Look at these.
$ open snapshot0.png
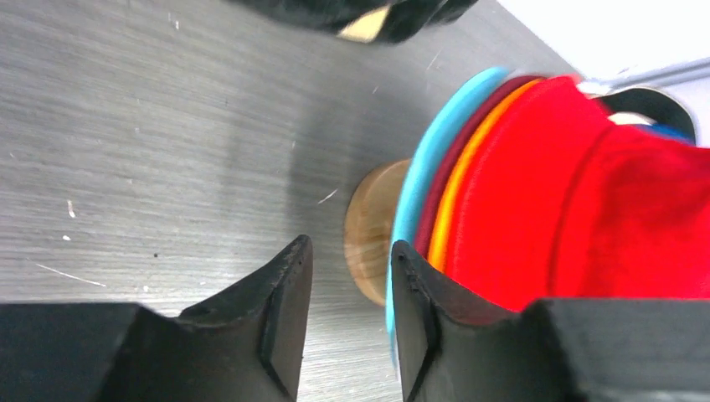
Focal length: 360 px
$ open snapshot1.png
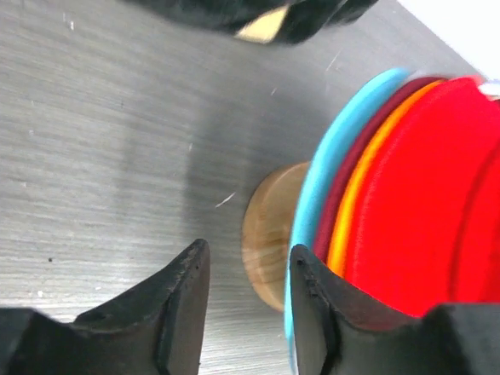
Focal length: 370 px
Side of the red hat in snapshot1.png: right.
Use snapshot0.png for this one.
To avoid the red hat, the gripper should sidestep left.
